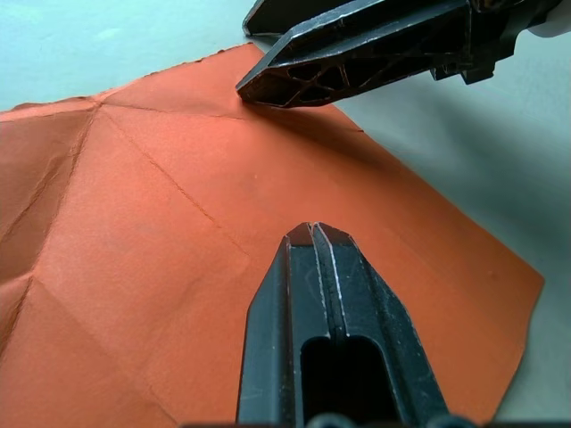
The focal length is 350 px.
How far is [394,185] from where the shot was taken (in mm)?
131

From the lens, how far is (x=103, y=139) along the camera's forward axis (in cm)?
11.1

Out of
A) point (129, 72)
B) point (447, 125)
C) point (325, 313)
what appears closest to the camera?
point (325, 313)

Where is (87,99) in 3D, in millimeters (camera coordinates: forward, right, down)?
(114, -65, -37)

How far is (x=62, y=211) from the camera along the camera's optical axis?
3.77 inches

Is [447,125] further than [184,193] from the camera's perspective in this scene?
Yes

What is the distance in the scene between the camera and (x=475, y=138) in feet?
0.511

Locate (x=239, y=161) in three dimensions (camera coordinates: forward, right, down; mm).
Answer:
(119, -15, -17)

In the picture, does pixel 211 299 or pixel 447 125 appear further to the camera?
pixel 447 125

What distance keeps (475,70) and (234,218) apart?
103mm

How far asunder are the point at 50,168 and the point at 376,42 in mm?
104

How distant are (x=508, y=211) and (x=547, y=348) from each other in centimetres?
5.2

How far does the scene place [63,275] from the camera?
0.283 feet

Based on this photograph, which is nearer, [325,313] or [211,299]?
[325,313]

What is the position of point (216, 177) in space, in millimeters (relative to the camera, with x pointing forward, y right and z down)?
(113, -22, -11)

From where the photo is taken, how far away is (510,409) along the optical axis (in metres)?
0.091

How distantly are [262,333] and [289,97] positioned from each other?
94mm

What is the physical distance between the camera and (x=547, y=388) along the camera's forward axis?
0.097 m

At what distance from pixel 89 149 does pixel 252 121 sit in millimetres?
55

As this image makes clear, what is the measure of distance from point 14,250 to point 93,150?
37 mm

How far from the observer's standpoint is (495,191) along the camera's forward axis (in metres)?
0.140

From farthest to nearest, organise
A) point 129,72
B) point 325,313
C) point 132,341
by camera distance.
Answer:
point 129,72 → point 132,341 → point 325,313

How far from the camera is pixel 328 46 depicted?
112 millimetres
